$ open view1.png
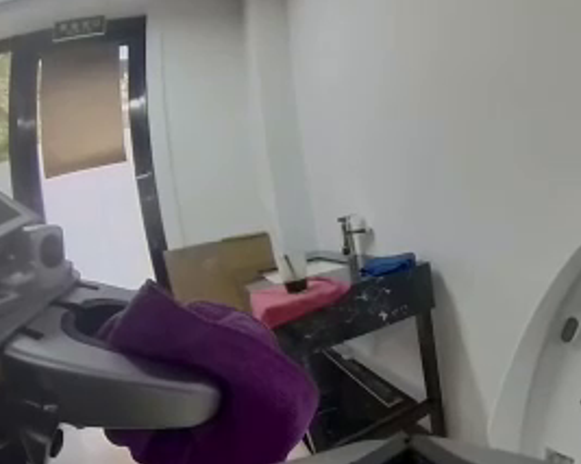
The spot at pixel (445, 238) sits 0.88 m from the camera.
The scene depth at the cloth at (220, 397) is 0.16 m.
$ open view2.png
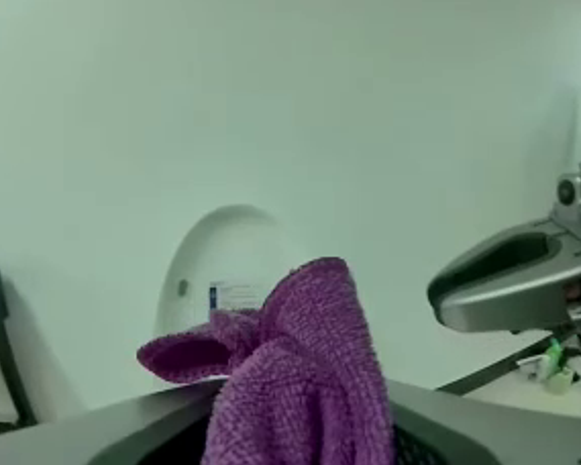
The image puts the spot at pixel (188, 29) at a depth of 0.77 m.
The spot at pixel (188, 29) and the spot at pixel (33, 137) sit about 0.54 m from each other.
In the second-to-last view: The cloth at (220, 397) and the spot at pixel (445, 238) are 0.86 m apart.
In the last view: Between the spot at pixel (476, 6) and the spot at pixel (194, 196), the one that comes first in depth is the spot at pixel (194, 196).
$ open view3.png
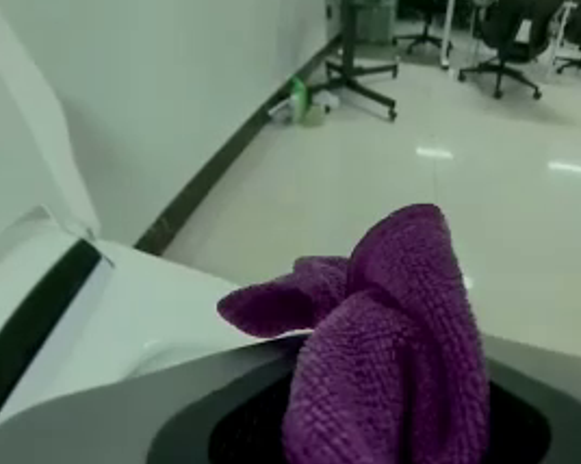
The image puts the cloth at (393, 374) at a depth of 0.07 m.
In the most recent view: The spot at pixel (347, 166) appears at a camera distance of 1.50 m.
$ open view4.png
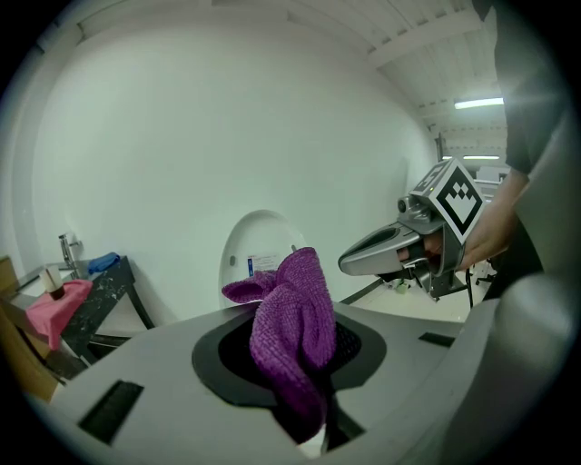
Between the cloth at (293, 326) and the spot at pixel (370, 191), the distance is 1.35 m.
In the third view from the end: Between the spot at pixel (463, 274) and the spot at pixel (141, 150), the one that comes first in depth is the spot at pixel (463, 274).
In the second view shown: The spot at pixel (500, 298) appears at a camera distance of 0.16 m.
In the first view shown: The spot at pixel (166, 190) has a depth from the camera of 2.10 m.
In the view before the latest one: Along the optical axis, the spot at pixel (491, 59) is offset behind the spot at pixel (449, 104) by 0.30 m.
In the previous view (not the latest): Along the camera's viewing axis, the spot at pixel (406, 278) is 0.08 m out.
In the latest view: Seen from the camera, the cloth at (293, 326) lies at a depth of 0.06 m.
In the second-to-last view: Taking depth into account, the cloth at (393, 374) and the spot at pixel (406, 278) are 0.02 m apart.
